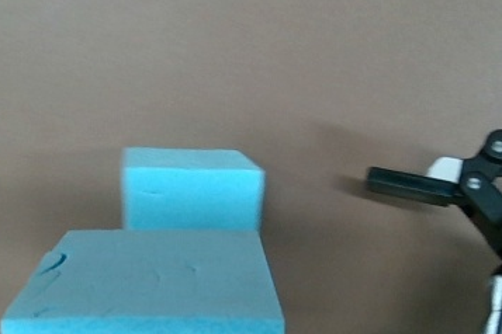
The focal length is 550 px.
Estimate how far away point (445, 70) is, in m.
0.289
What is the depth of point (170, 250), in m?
0.151
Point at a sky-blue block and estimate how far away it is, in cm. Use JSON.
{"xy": [173, 187], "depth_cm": 18.6}
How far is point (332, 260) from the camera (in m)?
0.304
